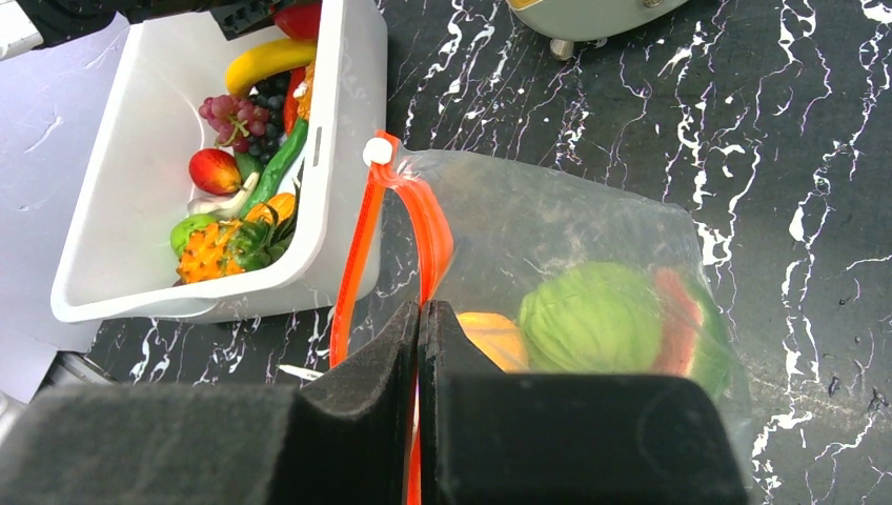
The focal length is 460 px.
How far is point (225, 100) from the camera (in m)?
0.557
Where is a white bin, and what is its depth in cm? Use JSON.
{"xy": [116, 276], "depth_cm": 47.1}
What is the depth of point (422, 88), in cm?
52.8
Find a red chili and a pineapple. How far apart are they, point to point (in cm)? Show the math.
Red chili: pixel (289, 115), depth ≈ 57.2 cm
Pineapple: pixel (237, 246), depth ≈ 43.4 cm
Offset in the image plane ≈ 16.9 cm
Depth offset = 57.2 - 43.4 = 13.8 cm
Distance = sqrt(offset in the image plane^2 + depth offset^2) = sqrt(16.9^2 + 13.8^2) = 21.8 cm
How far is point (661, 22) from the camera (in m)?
0.432
